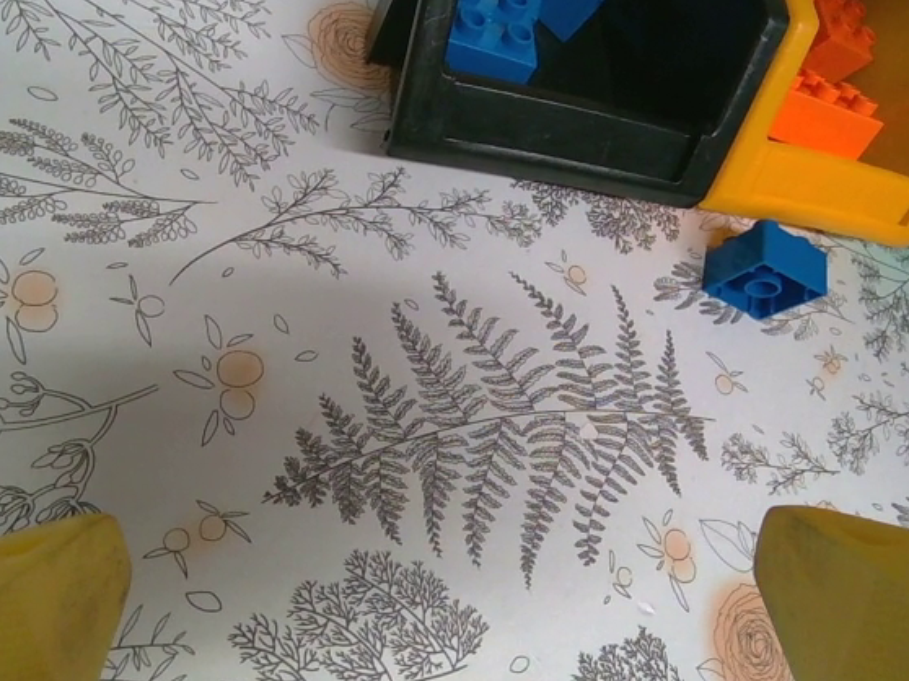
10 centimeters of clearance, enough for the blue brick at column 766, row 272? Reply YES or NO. YES
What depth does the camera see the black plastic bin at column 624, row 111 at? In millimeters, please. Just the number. 207
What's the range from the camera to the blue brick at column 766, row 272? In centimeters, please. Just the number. 24.7
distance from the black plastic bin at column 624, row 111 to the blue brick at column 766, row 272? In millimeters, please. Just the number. 94
